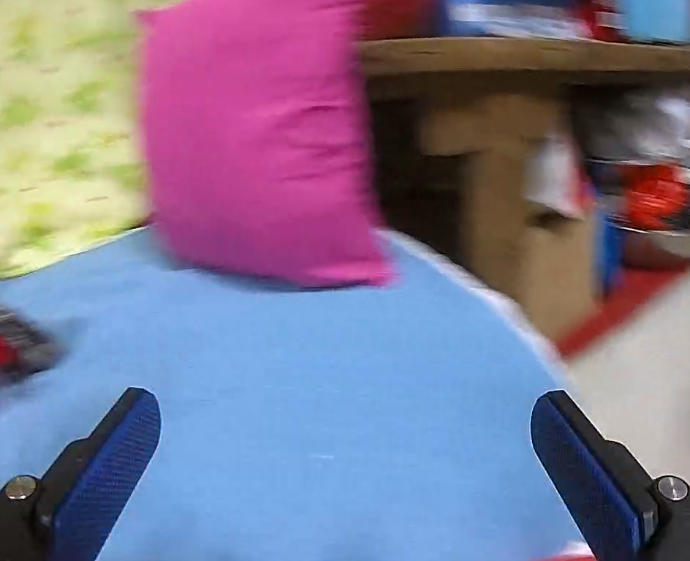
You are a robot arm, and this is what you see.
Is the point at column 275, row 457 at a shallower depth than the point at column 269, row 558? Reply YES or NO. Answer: NO
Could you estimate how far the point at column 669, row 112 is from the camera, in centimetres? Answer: 81.9 centimeters
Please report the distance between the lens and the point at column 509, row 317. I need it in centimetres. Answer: 42.2 centimeters
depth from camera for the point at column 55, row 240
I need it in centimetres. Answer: 84.8 centimeters
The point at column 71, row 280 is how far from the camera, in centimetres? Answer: 64.4 centimeters
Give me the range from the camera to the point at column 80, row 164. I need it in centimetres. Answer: 90.4 centimeters
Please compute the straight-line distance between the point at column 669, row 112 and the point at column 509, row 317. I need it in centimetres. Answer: 85.5 centimeters
